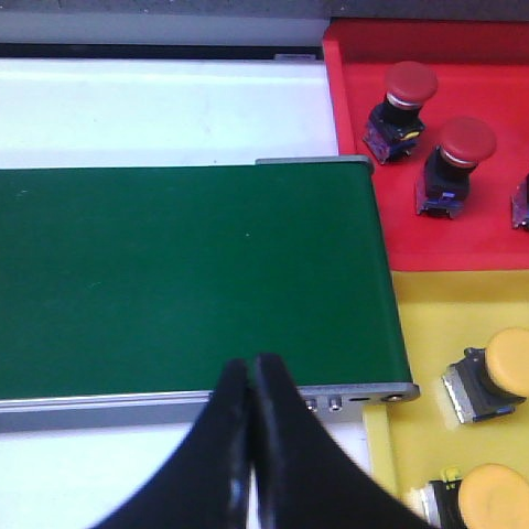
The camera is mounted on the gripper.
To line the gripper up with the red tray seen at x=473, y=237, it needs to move 16.6 cm to the right.
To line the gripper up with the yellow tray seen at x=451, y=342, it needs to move 13.4 cm to the right.
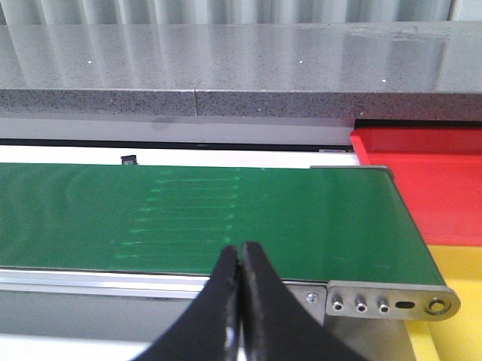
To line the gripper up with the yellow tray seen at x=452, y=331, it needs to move 15.7 cm to the right.
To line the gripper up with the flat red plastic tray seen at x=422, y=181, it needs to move 22.3 cm to the right.
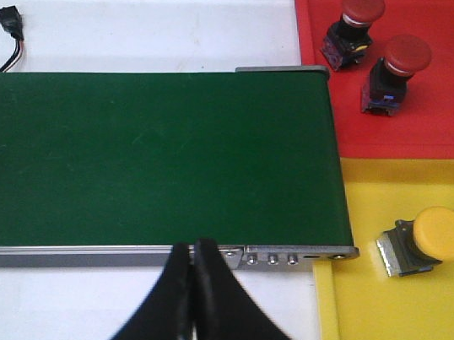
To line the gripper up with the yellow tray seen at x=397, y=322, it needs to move 15.8 cm to the right.
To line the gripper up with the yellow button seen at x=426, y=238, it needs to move 15.5 cm to the right.
